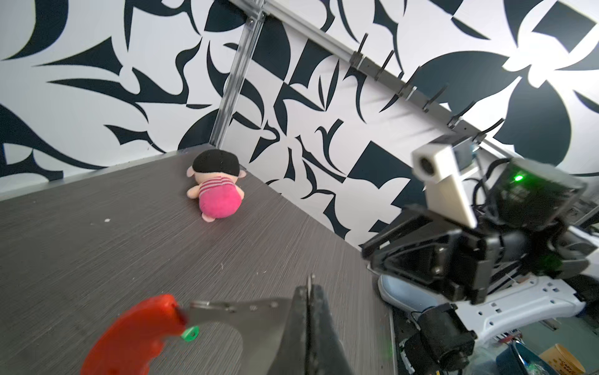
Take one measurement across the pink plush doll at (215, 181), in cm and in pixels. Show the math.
Actual size ≈ 17.0 cm
Endpoints: (198, 156), (236, 211)
Apparent size = √((236 - 198)² + (211 - 156)²) = 67 px
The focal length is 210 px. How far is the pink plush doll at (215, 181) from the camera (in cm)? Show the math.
Depth = focal length × actual size / apparent size = 210 × 17.0 / 67 = 53.3 cm
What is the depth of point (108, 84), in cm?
40.2
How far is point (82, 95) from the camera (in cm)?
37.6
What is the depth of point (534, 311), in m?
0.359
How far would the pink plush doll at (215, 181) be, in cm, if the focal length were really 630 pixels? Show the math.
Depth = focal length × actual size / apparent size = 630 × 17.0 / 67 = 159.9 cm
